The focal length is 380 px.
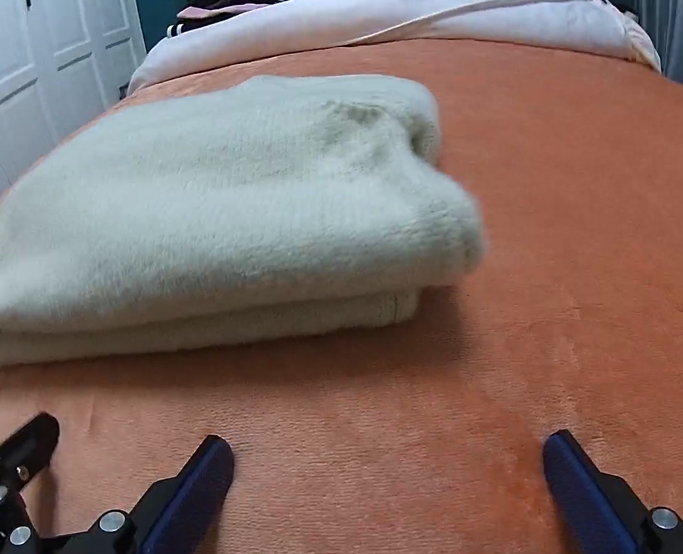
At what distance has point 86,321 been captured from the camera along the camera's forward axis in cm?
10.6

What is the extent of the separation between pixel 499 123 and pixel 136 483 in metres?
0.32

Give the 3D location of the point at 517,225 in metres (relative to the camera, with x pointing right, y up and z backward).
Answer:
(0.077, 0.025, -0.157)

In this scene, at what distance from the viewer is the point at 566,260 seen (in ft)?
0.45

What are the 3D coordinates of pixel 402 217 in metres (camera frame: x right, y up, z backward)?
(0.014, 0.015, -0.092)

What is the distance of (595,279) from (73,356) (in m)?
0.21

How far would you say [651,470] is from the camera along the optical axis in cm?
6.9

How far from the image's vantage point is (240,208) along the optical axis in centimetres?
10.4

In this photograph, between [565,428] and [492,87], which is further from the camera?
[492,87]

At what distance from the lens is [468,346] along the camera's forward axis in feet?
0.36

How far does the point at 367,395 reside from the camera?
10.3 centimetres

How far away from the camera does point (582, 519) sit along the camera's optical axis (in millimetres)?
59

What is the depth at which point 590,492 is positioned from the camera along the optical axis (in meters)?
0.06

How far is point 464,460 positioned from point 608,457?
0.134ft

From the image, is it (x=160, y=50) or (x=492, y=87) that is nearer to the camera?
(x=492, y=87)

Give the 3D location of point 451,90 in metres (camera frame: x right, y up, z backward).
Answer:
(0.111, 0.205, -0.368)

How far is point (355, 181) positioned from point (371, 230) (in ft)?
0.07

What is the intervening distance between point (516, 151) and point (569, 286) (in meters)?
0.14

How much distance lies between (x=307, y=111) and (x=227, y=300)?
7.9 centimetres

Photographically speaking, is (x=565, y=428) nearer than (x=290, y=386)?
Yes

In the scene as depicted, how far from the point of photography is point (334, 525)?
7.7cm

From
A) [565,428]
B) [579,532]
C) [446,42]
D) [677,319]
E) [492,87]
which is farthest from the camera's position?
[446,42]

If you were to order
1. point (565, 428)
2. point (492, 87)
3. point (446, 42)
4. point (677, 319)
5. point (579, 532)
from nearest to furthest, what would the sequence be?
point (579, 532), point (565, 428), point (677, 319), point (492, 87), point (446, 42)
